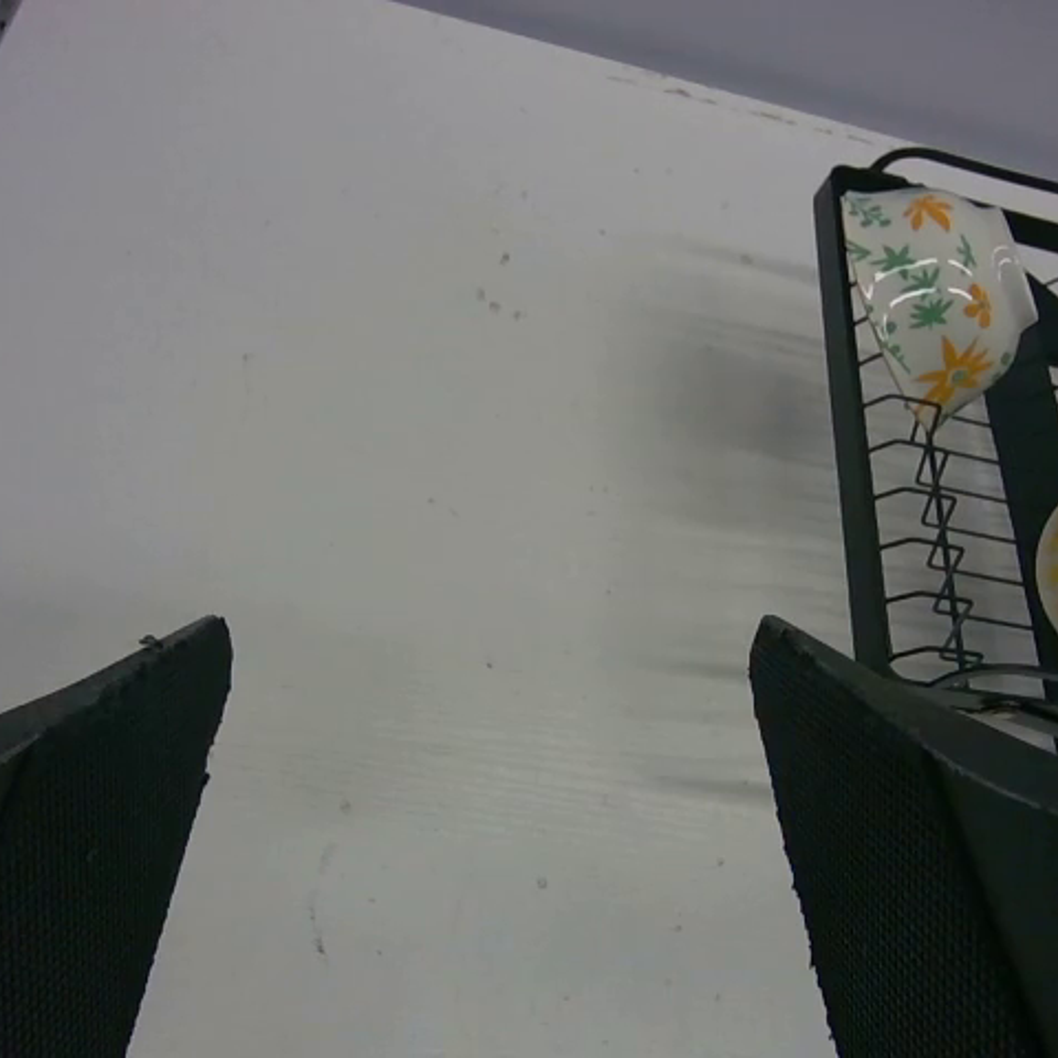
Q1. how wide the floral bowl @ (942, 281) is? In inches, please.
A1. 3in

